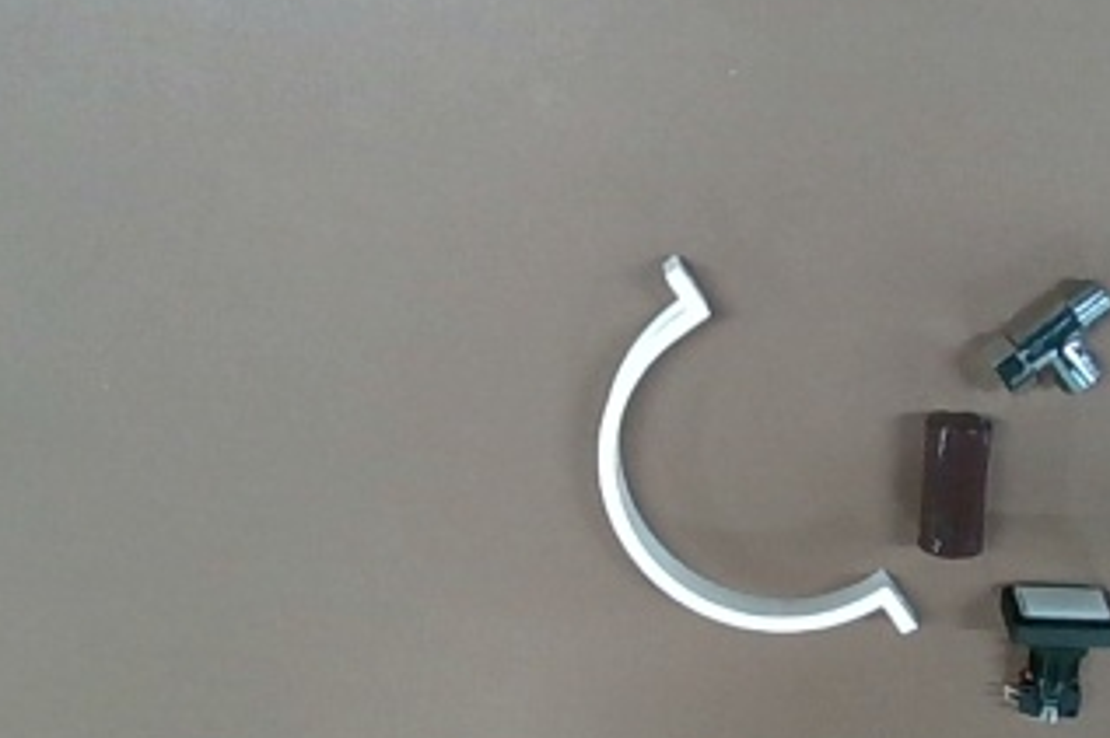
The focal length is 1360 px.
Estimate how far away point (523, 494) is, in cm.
62.6
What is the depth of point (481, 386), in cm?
61.3
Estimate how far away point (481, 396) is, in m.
0.614
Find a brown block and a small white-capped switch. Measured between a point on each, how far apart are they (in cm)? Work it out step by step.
Brown block: at (950, 477), depth ≈ 59.6 cm
Small white-capped switch: at (1055, 634), depth ≈ 60.3 cm
Offset in the image plane ≈ 8.5 cm
Depth offset = 60.3 − 59.6 = 0.7 cm
Straight-line distance = √(offset in the image plane² + depth offset²) = √(8.5² + 0.7²) = 8.5 cm
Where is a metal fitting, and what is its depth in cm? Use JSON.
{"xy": [1055, 341], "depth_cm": 58.5}
